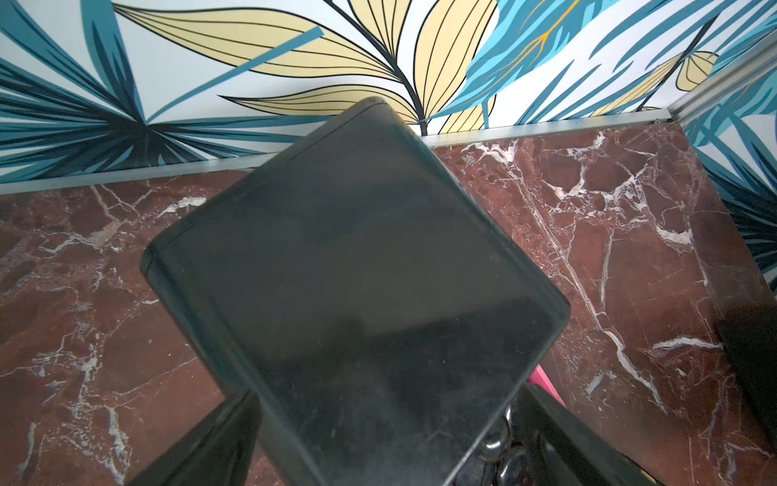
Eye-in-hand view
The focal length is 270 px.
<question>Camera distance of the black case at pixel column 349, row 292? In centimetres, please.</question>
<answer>15.3cm</answer>
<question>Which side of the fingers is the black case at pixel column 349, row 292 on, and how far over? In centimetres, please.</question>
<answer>left 2.2cm</answer>
